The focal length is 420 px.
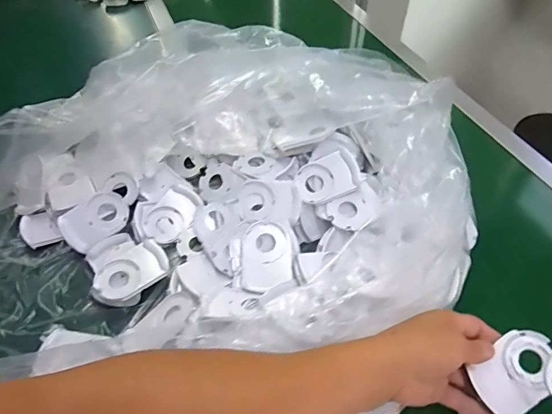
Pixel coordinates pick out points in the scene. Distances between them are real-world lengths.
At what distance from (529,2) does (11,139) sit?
1864 millimetres

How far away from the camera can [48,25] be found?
129.8cm

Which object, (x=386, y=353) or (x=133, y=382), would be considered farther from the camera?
(x=386, y=353)

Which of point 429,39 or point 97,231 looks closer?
point 97,231

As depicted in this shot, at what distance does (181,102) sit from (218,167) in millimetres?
102

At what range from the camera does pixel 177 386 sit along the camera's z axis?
0.271m

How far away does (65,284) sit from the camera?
1.721 ft

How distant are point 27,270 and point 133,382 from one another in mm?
353

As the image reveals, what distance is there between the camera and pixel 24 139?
1.789 feet

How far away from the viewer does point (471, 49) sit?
5.971 feet

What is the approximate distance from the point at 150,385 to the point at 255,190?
0.311m

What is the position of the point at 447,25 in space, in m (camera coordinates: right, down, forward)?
(0.706, -0.746, 1.725)

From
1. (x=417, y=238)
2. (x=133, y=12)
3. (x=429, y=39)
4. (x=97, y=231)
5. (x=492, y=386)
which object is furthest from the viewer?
(x=429, y=39)

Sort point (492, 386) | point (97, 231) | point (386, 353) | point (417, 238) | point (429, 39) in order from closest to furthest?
1. point (386, 353)
2. point (492, 386)
3. point (417, 238)
4. point (97, 231)
5. point (429, 39)

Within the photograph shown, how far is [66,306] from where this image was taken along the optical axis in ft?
1.646

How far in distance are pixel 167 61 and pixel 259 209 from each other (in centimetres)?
22.4

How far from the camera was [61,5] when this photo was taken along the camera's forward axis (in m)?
1.168

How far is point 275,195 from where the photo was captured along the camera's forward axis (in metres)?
0.541

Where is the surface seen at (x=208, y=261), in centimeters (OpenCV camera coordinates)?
(-8.5, 6.8, 52.3)

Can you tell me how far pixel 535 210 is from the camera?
65.68 inches

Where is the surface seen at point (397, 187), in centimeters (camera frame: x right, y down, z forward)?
(14.9, -2.4, 51.3)

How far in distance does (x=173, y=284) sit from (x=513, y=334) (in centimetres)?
36.5
